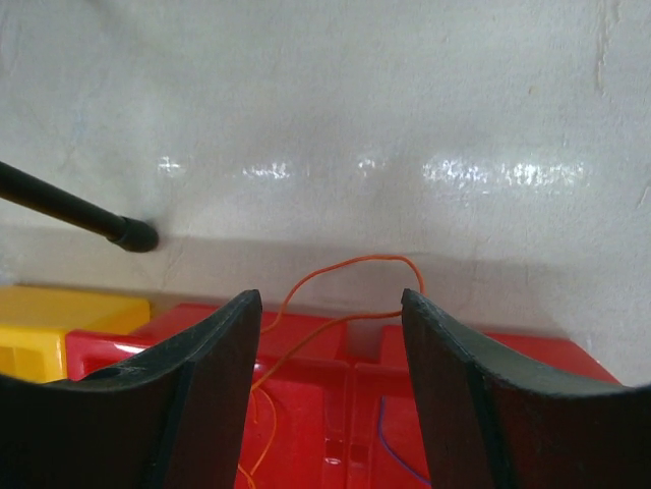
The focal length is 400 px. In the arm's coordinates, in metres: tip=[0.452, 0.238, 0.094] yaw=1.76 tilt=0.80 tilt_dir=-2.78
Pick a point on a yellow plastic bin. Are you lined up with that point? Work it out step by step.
Yellow plastic bin: at (37, 316)
Spot straight below the gripper: (354, 270)
Offset right in the picture ≈ -0.150 m
Offset up in the picture ≈ -0.020 m
Picture right, in the arm's axes = (cos(yaw), sin(yaw)) = (cos(1.76), sin(1.76)) = (-0.188, 0.982)
Picture up, in the arm's axes = (-sin(yaw), cos(yaw)) = (-0.982, -0.188)
Move = offset right · picture right + offset up · picture up = -0.150 · (-0.188, 0.982) + (-0.020) · (-0.982, -0.188) = (0.048, -0.144) m
Target = tip + move = (0.452, 0.238) + (0.048, -0.144) = (0.500, 0.094) m
Length of the move = √(0.048² + (-0.144)²) = 0.152 m
Lined up (within 0.02 m)? 0.152 ≥ 0.02, so no
